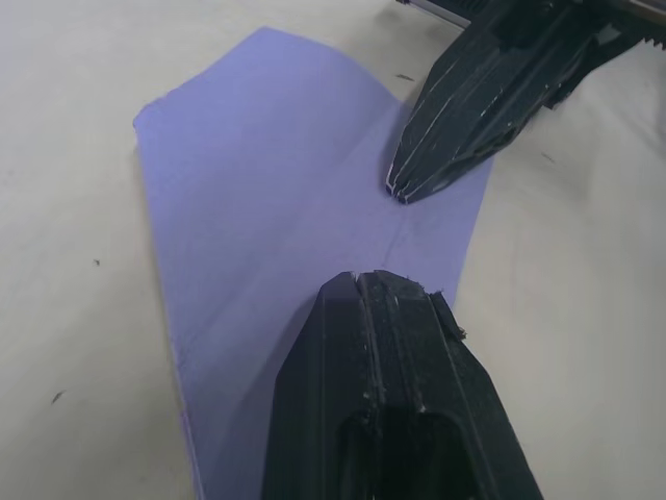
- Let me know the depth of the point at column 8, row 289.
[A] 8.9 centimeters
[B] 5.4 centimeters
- A
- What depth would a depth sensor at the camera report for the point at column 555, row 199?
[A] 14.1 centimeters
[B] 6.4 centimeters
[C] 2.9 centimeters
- A
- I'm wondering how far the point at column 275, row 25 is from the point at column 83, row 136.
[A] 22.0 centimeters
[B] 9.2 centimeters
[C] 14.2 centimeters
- B
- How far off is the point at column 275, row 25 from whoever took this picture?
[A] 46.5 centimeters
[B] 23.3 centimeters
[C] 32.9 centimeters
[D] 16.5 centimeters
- D
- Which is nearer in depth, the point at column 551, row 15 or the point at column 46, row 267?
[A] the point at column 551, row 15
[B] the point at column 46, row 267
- B
